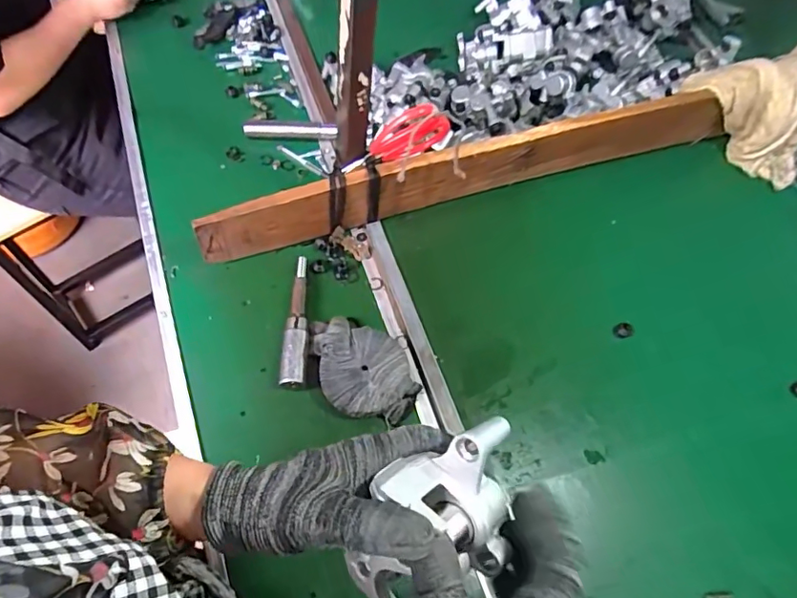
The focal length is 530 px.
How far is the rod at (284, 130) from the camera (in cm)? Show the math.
Edge pixels: (243, 129), (338, 132)
Actual span across the line of sight: about 13.7 cm
Apparent span = sqrt((338 - 243)^2 + (132 - 129)^2) = 95 px
Distance from the camera = focal length * actual span / apparent span = 530 * 13.7 / 95 = 76.4 cm
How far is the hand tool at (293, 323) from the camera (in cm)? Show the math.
Edge pixels: (300, 256), (291, 388)
Actual span across the line of sight: about 15.9 cm
Apparent span = sqrt((300 - 291)^2 + (388 - 256)^2) = 132 px
Distance from the camera = focal length * actual span / apparent span = 530 * 15.9 / 132 = 63.8 cm
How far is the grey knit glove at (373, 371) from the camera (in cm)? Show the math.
Edge pixels: (318, 384), (420, 384)
Actual span across the line of sight: about 11.9 cm
Apparent span = 420 - 318 = 102 px
Distance from the camera = focal length * actual span / apparent span = 530 * 11.9 / 102 = 61.8 cm
